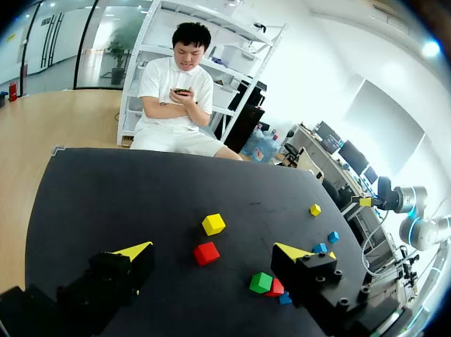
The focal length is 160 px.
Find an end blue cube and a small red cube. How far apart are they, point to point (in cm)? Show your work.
End blue cube: pixel (285, 300), depth ≈ 24.7 cm
Small red cube: pixel (206, 253), depth ≈ 25.5 cm
Difference in the image plane ≈ 19.9 cm
Depth difference = 25.5 - 24.7 = 0.8 cm
Distance = √(difference in the image plane² + depth difference²) = √(19.9² + 0.8²) = 19.9 cm
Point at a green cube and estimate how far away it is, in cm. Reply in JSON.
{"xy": [261, 283], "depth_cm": 25.0}
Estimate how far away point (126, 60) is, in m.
2.10
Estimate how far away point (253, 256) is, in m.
0.32
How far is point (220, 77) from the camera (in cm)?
160.0
